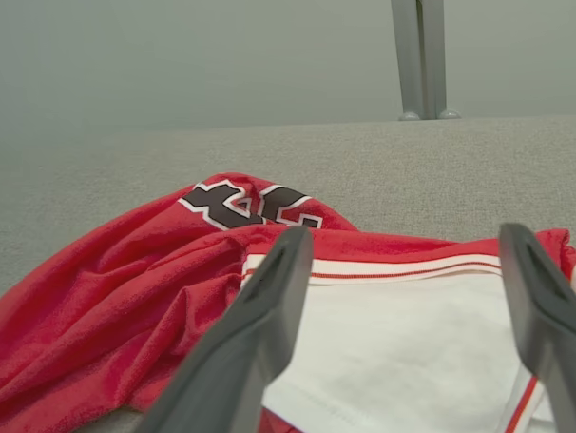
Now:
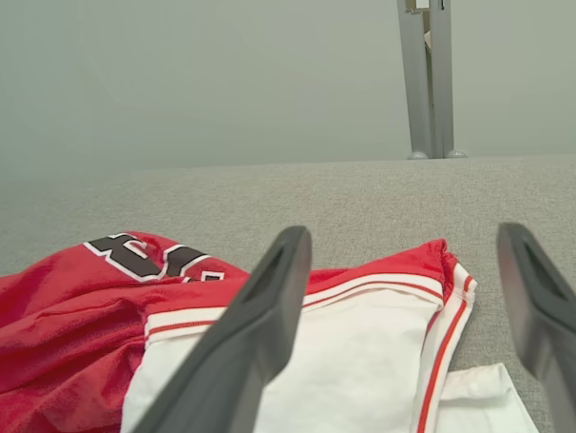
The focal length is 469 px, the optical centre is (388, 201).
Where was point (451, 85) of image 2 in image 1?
[443, 41]
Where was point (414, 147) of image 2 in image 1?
[406, 105]
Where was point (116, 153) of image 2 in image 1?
[99, 115]
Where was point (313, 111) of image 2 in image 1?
[300, 70]
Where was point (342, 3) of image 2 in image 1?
out of view
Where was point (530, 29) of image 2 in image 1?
out of view
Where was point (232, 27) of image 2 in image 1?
out of view
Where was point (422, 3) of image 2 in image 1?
out of view
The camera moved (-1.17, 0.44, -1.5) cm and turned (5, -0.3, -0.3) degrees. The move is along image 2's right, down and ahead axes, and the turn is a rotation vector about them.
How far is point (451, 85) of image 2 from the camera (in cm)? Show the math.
Match in image 1: (443, 41)
Lens distortion: small
Without the rotation = (443, 41) rotated by (-5, 0.3, 0.3) degrees = (445, 86)
Parallax in x = 445 − 451 = -6 px, too small to triangulate
Depth by eye ≈ 73.8 cm
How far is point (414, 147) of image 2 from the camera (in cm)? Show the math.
Match in image 1: (406, 105)
Lens distortion: small
Without the rotation = (406, 105) rotated by (-5, 0.3, 0.3) degrees = (409, 147)
Parallax in x = 409 − 414 = -5 px, too small to triangulate
Depth by eye ≈ 80.1 cm
